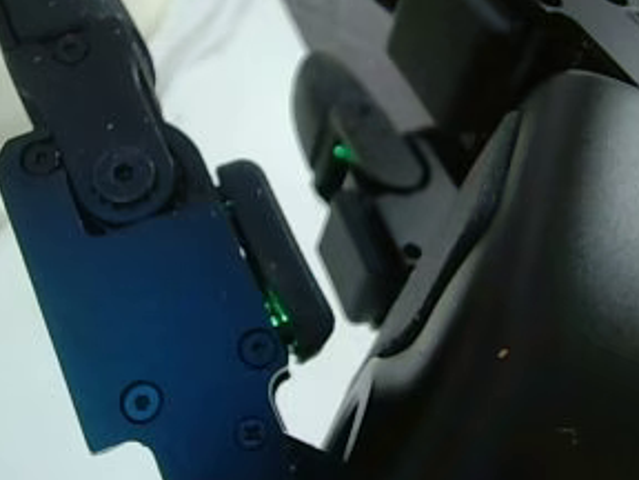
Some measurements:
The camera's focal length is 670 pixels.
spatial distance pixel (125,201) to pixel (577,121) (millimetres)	50
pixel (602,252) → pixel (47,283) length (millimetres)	57
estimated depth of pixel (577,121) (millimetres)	69
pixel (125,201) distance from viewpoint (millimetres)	75
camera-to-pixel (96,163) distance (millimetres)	76
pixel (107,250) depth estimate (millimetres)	74
